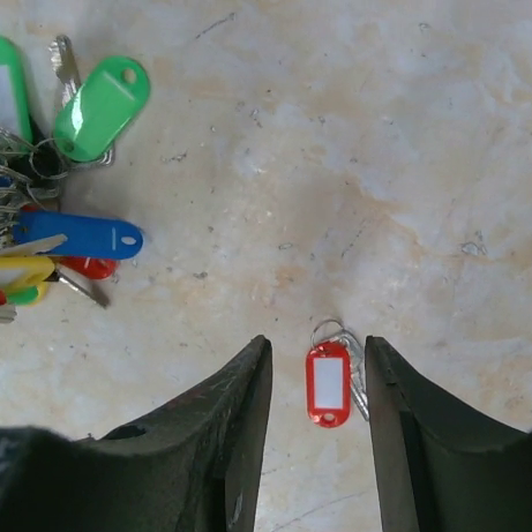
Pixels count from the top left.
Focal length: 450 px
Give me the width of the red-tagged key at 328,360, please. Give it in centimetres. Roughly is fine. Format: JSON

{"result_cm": 2}

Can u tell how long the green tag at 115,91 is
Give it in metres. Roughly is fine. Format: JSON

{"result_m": 0.05}

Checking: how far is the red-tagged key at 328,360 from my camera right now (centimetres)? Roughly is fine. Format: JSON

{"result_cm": 23}

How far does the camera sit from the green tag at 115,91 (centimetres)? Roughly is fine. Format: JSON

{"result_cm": 18}

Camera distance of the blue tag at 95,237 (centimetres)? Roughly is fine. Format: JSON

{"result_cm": 19}

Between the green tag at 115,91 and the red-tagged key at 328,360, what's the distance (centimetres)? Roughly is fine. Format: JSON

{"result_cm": 15}

